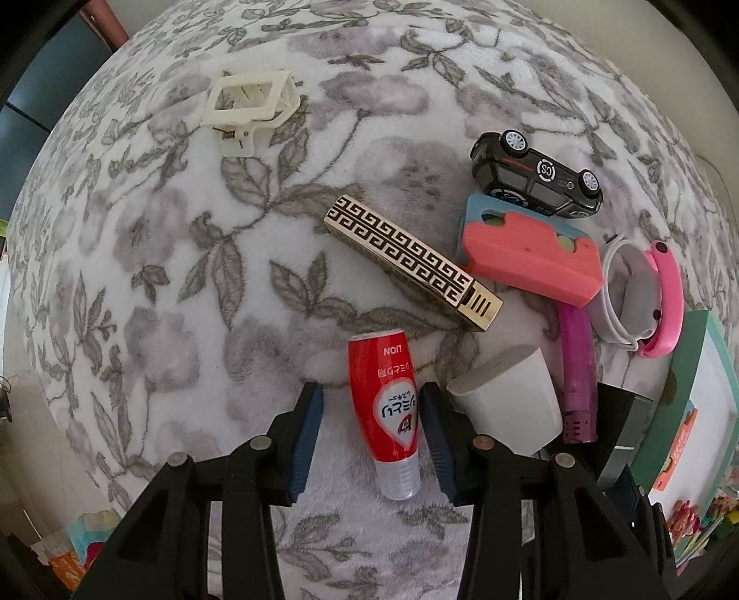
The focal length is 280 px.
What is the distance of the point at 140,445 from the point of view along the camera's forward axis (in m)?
0.12

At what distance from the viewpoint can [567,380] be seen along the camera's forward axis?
0.10 meters

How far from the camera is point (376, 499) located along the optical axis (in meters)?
0.12

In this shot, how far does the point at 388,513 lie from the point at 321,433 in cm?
5.6

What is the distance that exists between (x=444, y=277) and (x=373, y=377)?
0.05 m

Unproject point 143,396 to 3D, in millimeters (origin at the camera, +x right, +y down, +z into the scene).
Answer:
(-135, 48, 126)

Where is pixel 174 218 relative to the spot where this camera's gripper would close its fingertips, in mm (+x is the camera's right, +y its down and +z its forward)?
(-115, -93, 1)

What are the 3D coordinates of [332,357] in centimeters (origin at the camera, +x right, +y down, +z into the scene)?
(-1.6, 1.8, 12.6)

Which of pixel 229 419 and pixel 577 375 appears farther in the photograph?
pixel 229 419

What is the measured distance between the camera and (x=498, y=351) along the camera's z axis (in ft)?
0.41

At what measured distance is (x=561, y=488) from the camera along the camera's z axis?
0.05 meters

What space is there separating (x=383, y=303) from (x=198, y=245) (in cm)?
10.4

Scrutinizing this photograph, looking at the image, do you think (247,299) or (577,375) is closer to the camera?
(577,375)

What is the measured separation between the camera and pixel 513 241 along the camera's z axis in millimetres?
103

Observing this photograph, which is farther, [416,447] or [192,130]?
[192,130]

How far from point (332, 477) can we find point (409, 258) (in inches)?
4.24

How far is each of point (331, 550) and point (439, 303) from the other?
146 mm

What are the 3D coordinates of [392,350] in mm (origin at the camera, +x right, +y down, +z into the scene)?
(9, 12, 106)

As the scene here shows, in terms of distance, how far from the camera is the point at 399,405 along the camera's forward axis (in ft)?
0.34

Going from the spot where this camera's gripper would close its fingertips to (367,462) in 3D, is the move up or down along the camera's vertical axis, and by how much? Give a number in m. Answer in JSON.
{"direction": "down", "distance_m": 0.034}

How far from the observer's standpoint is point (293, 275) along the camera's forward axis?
12.8 centimetres

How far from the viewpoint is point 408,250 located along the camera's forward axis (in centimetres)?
10.8

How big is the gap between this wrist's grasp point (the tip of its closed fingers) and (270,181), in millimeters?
118

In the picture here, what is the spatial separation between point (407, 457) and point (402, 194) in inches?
4.74

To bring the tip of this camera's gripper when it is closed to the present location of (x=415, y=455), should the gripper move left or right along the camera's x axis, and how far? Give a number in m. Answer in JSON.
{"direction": "right", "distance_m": 0.021}
